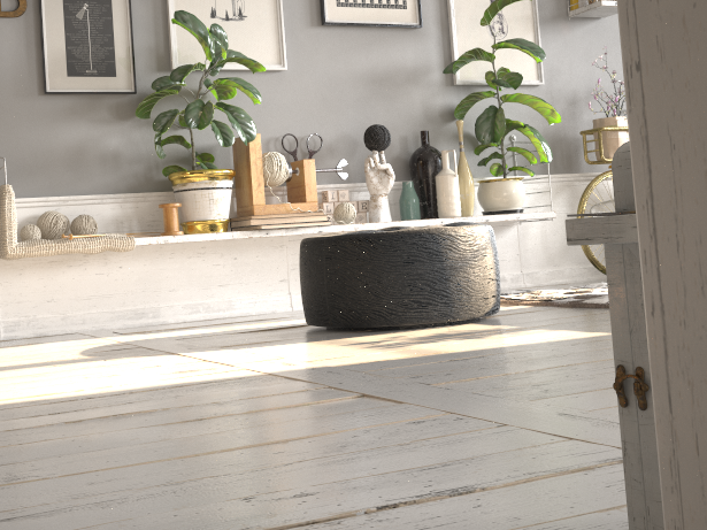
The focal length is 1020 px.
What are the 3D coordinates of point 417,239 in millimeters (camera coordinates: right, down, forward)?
(216, -87, 3461)

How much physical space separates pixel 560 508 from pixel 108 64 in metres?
3.72

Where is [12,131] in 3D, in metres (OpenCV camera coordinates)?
(-1.47, -0.57, 4.28)

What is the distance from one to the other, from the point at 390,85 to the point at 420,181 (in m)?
0.53

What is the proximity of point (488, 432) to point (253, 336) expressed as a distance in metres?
2.07

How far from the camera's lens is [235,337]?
3.63 metres

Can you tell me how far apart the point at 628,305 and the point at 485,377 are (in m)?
1.32

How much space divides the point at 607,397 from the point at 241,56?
9.80ft

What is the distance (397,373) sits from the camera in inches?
95.0

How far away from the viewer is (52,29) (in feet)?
14.2

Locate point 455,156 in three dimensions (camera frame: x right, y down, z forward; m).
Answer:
(0.50, -0.53, 4.99)

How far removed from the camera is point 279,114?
489 centimetres

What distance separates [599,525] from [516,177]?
13.7 feet

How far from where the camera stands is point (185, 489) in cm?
138

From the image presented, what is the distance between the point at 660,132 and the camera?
56 cm

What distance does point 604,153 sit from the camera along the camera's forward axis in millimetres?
5584

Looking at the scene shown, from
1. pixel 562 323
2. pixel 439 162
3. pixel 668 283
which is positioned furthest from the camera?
pixel 439 162

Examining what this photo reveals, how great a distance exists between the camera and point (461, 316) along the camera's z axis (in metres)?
3.52

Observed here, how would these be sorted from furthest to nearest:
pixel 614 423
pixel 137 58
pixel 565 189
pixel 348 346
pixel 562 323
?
pixel 565 189, pixel 137 58, pixel 562 323, pixel 348 346, pixel 614 423

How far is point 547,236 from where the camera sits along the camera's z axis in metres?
5.64

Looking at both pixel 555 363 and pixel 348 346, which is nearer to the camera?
pixel 555 363

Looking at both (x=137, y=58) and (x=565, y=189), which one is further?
(x=565, y=189)

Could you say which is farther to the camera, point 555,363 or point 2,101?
point 2,101
